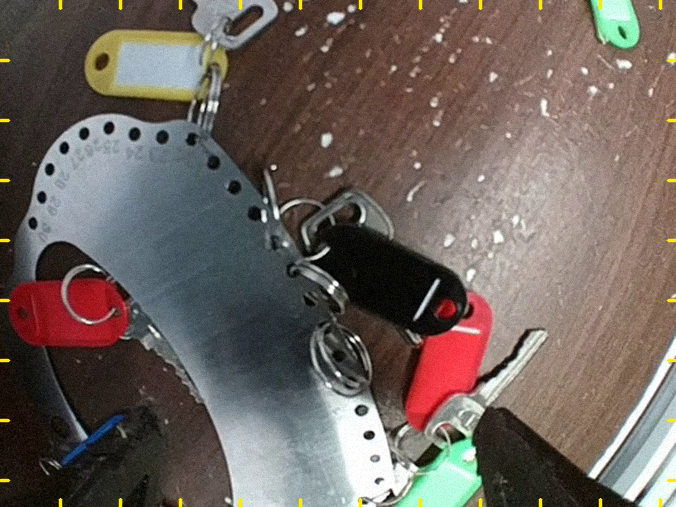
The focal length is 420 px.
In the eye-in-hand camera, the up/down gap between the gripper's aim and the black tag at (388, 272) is 2.2 centimetres up.
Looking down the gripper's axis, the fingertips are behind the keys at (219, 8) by 7.3 centimetres.
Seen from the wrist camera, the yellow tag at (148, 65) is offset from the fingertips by 5.5 centimetres to the left.
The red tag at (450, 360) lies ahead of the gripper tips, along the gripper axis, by 3.1 centimetres.
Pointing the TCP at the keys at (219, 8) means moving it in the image up.
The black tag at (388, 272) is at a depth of 11.8 centimetres.
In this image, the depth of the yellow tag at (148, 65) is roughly 12.0 centimetres.
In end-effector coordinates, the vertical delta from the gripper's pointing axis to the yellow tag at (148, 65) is 7.9 centimetres up.
